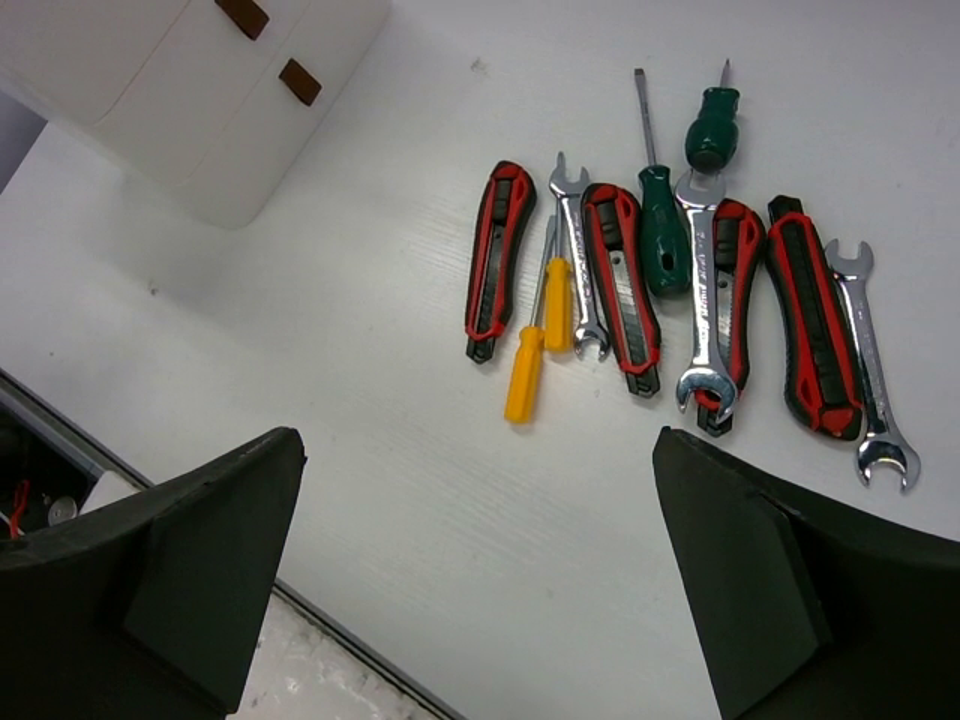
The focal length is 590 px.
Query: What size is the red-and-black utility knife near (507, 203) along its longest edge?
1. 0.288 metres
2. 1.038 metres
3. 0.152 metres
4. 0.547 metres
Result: 3
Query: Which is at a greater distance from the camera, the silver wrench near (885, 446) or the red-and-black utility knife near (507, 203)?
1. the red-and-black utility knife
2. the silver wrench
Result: 1
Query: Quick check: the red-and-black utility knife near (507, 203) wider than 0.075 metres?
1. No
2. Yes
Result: 1
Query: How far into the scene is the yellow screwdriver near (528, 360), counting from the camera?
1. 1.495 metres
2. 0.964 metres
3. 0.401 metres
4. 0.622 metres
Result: 3
